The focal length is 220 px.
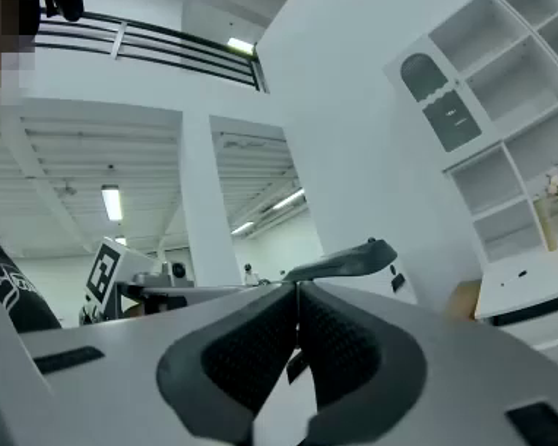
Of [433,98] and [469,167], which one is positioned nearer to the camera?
[433,98]

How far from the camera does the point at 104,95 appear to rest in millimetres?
1172

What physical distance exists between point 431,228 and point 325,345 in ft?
4.683

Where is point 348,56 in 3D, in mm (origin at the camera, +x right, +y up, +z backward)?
(548, 1298, -1359)

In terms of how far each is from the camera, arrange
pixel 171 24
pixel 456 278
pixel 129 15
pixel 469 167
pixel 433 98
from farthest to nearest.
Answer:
pixel 171 24 > pixel 129 15 > pixel 456 278 > pixel 469 167 > pixel 433 98

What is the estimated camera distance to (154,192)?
3.065 metres

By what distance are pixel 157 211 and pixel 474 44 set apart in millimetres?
4517

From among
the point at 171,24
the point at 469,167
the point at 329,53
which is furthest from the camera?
the point at 171,24

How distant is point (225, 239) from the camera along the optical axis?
4.856 feet

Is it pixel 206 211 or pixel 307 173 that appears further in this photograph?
pixel 307 173

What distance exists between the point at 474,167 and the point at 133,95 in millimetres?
2290

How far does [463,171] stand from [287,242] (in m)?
4.445

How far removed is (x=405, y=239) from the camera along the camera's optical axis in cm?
134.1

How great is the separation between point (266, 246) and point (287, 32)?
4.919 m

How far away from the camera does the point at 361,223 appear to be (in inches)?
61.87

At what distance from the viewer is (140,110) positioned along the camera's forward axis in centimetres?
134.8

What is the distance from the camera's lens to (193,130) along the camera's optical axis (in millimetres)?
1535

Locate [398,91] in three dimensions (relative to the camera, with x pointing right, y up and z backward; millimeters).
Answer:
(640, 677, -931)

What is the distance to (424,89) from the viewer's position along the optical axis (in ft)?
2.712

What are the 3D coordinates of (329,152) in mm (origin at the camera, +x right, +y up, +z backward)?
(412, 563, -1693)

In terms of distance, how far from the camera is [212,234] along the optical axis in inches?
56.78

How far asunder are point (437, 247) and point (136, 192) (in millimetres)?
3554

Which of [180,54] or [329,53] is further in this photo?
[180,54]
